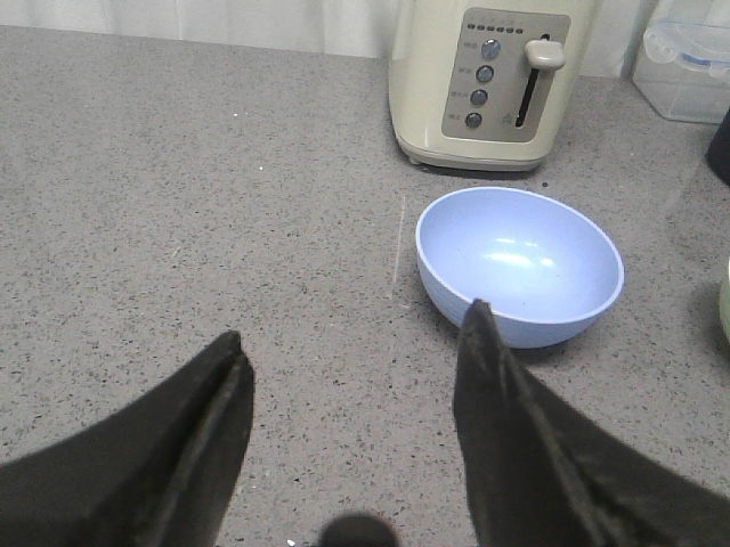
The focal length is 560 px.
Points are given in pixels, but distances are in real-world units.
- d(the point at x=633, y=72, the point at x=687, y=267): 36cm
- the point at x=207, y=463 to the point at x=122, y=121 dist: 53cm
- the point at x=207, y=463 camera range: 9cm
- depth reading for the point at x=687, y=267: 45cm
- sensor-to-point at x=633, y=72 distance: 71cm
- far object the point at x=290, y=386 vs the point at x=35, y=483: the point at x=290, y=386
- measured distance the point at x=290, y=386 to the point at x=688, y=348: 27cm
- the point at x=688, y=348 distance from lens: 38cm
